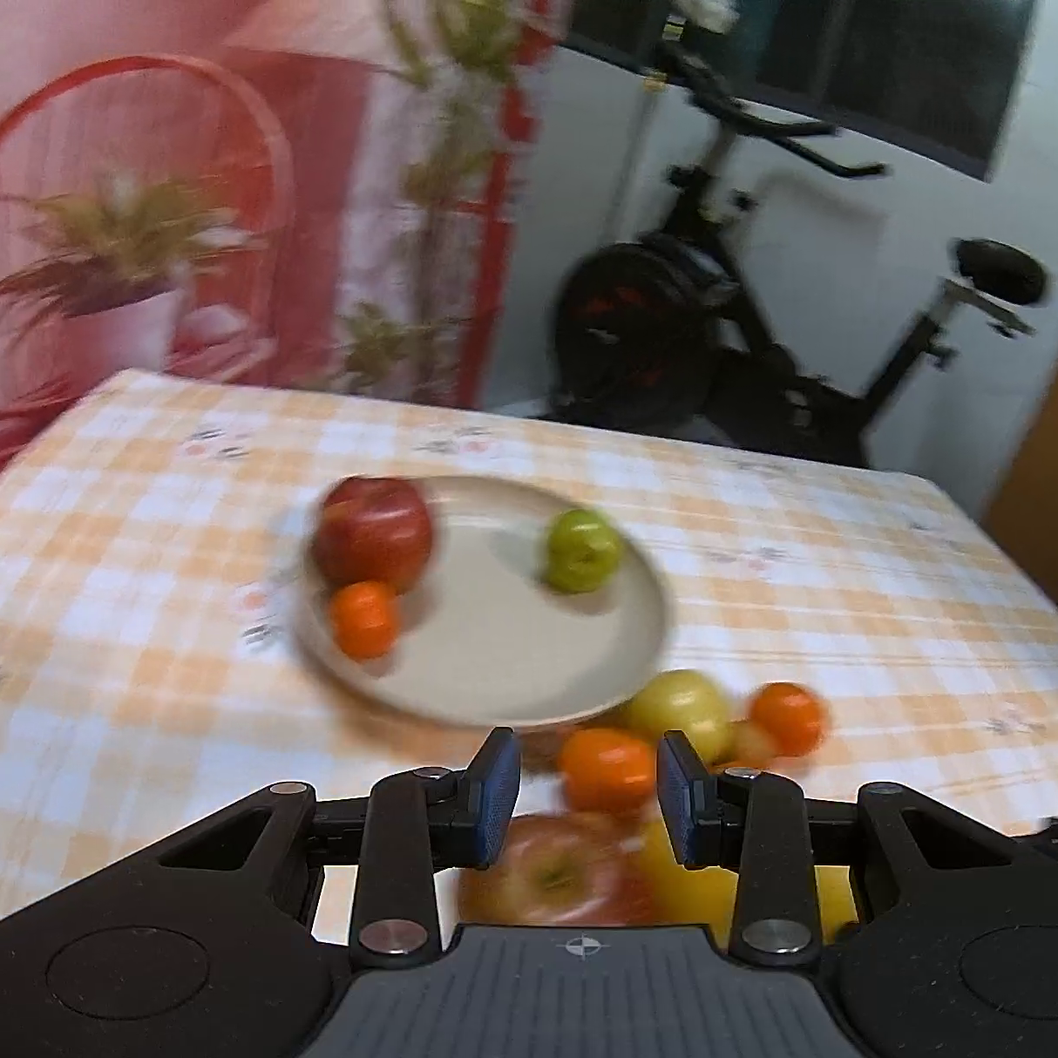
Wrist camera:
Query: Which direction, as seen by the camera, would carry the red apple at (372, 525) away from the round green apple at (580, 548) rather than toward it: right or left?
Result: Left.
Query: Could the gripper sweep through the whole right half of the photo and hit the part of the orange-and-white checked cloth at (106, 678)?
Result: No.
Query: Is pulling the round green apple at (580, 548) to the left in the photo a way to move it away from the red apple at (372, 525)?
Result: No.
